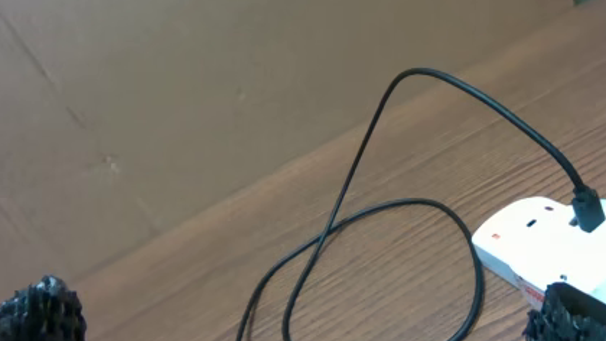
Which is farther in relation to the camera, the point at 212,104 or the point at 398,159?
the point at 212,104

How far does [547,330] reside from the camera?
9.5 centimetres

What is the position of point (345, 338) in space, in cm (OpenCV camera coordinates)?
(3.1, 12.1, 34.9)

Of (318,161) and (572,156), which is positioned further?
(318,161)

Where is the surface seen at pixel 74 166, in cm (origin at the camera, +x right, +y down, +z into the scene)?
(-29.5, -0.5, 61.0)

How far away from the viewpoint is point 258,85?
1.995 feet

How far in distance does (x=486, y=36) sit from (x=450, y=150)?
0.245 metres

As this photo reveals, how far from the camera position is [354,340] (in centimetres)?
34.4

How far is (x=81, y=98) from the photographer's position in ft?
1.906

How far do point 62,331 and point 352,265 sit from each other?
336mm

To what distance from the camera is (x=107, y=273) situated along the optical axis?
0.633 m

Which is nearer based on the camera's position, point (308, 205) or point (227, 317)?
point (227, 317)

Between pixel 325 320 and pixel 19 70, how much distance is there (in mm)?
466

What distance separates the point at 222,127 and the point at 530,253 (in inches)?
16.74

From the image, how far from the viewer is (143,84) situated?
1.922ft

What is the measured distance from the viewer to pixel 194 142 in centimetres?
62.2

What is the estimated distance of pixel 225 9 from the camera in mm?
567

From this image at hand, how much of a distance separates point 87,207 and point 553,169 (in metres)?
0.556

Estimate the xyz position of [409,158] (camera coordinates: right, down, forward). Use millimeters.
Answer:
(116, -14, 511)

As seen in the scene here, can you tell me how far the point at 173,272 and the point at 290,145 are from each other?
8.69 inches

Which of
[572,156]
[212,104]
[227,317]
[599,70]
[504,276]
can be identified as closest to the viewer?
[504,276]

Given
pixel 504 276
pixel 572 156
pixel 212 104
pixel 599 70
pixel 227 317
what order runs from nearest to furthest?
pixel 504 276 → pixel 572 156 → pixel 227 317 → pixel 599 70 → pixel 212 104

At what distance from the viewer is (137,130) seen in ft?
1.987
